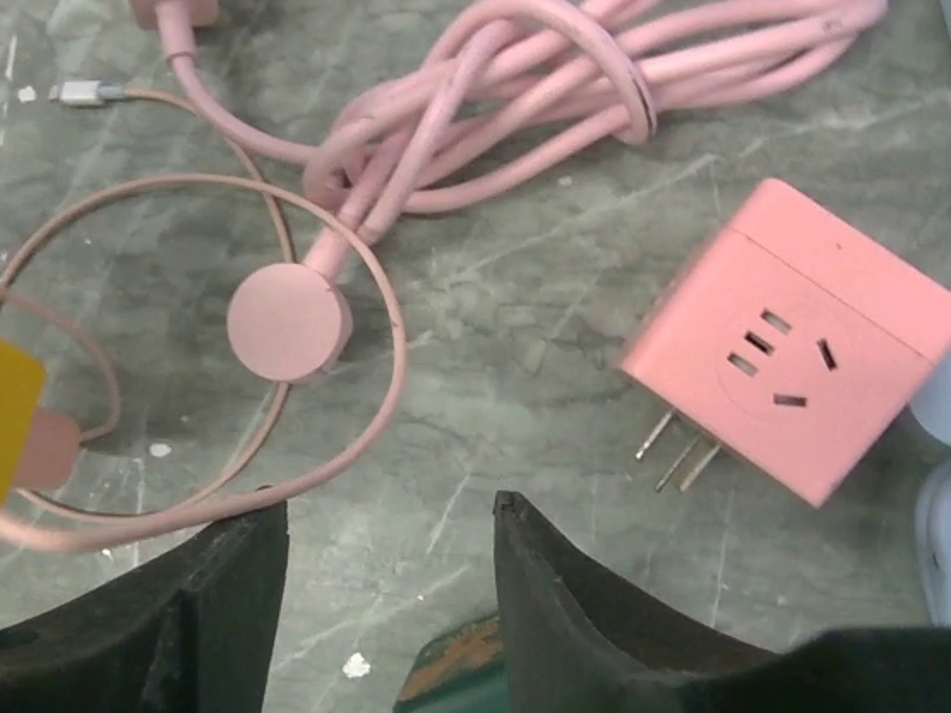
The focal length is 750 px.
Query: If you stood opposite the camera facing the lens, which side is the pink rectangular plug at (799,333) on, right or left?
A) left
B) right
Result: A)
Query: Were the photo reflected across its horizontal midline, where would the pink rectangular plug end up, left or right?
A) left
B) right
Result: B)
